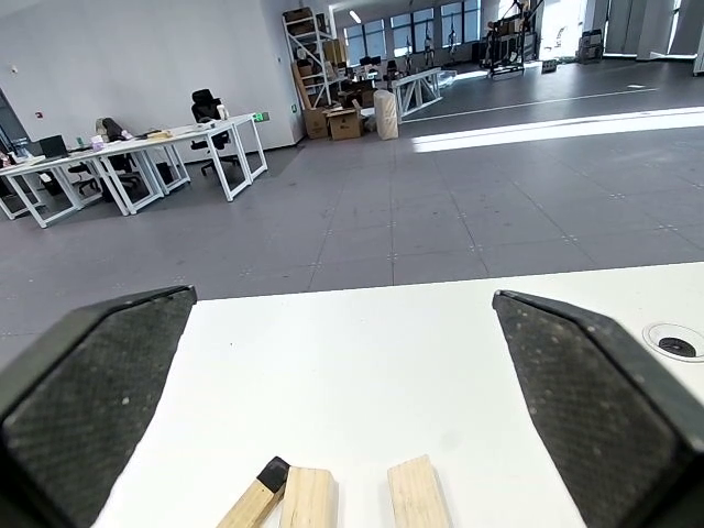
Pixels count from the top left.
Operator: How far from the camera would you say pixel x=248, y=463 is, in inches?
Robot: approximately 12.2 inches
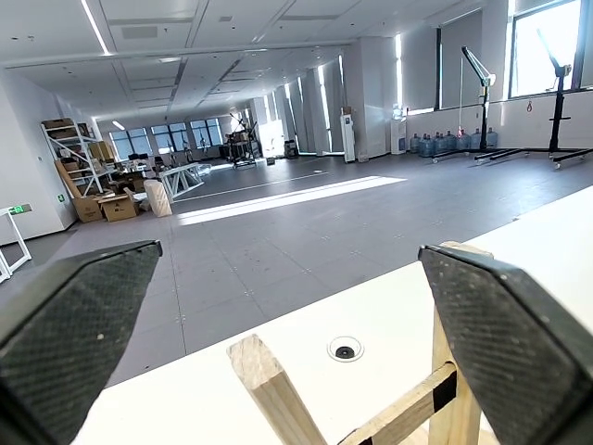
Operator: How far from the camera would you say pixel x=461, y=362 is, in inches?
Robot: approximately 2.9 inches
